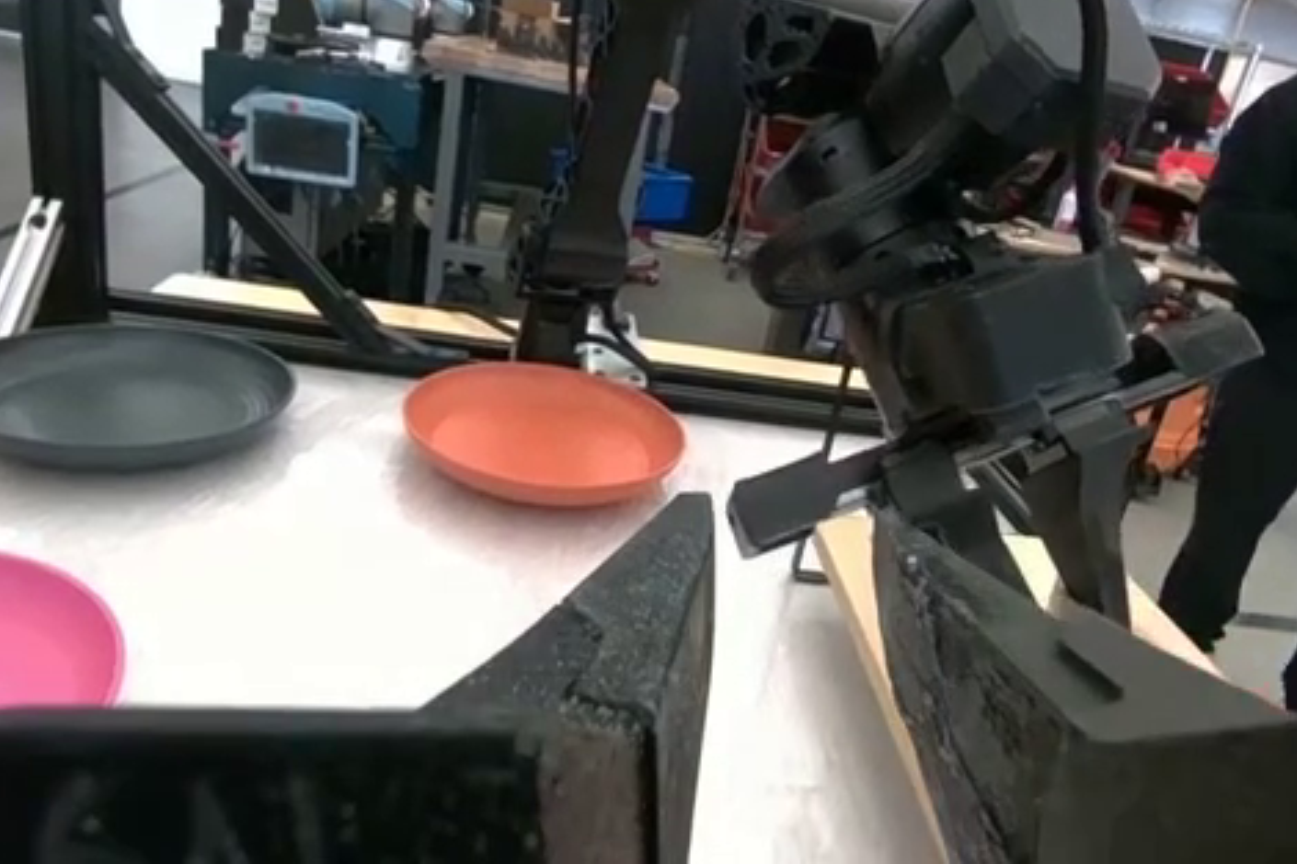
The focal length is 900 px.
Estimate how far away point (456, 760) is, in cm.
3.6
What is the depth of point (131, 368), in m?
0.601
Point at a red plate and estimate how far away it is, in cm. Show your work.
Position in the image: (545, 434)
Endpoints: (408, 420), (682, 450)
Span in the image = sqrt((682 - 408)**2 + (450 - 420)**2) = 276 px
Real span ~ 18.5 cm
Depth = focal length * real span / span in the image = 900 * 18.5 / 276 = 60.3 cm
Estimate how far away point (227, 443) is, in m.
0.528
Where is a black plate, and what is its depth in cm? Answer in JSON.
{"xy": [78, 396], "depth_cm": 56.3}
